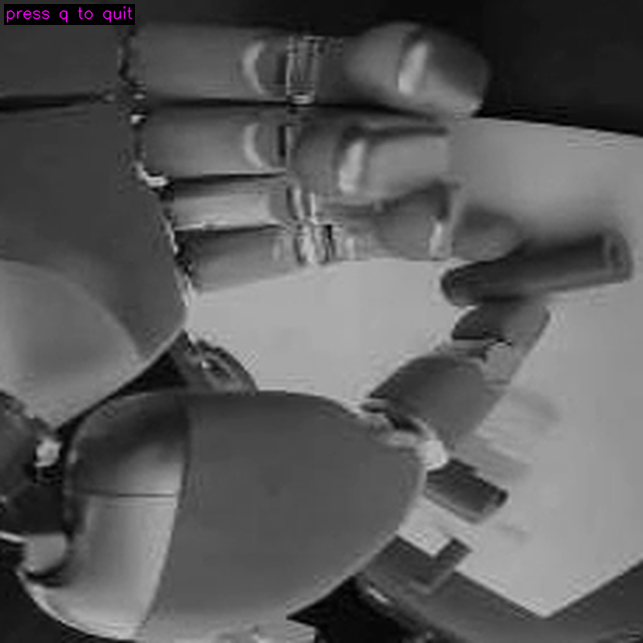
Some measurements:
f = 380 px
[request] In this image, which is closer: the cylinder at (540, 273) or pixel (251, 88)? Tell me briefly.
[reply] Pixel (251, 88).
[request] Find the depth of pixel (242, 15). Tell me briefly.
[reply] The depth is 13.7 centimetres.
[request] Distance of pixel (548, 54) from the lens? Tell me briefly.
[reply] Somewhere near 7.8 centimetres.
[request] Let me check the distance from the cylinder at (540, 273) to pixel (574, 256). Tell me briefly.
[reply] Straight line: 1.1 centimetres.
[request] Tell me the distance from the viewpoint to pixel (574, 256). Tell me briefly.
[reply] Roughly 8.9 centimetres from the viewpoint.
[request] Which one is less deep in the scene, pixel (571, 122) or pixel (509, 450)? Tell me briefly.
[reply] That would be pixel (571, 122).
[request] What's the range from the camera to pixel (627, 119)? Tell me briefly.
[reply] Depth: 7.5 centimetres.
